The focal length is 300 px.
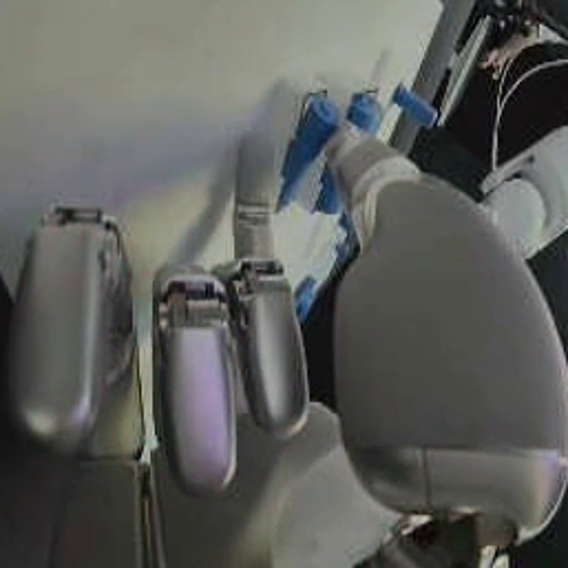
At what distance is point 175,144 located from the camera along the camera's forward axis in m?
0.091

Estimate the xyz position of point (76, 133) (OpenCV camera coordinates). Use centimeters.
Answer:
(-5.4, -2.9, 6.1)

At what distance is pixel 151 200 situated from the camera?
0.315 feet

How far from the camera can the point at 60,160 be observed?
0.061 meters

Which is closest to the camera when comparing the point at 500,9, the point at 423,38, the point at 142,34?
the point at 142,34

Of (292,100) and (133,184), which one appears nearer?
(133,184)

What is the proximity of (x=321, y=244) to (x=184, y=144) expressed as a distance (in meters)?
0.238

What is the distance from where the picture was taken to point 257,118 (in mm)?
116

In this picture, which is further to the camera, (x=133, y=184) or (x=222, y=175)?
(x=222, y=175)

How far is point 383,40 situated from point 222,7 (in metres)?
0.140

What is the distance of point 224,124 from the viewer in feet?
0.341

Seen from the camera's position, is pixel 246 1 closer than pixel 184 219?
Yes

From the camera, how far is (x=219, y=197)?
0.127 m

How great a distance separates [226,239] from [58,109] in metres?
0.101

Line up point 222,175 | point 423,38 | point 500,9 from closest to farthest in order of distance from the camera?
point 222,175 < point 423,38 < point 500,9

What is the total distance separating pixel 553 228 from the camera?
0.296 meters

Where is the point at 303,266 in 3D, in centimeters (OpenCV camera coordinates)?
(2.1, -1.5, 31.4)

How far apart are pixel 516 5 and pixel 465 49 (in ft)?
3.281

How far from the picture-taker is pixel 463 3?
32.0 centimetres

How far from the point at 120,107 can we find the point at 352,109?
0.113m

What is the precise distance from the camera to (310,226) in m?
0.251

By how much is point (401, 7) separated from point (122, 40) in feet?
0.611

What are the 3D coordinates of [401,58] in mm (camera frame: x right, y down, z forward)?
(98, -149, 206)
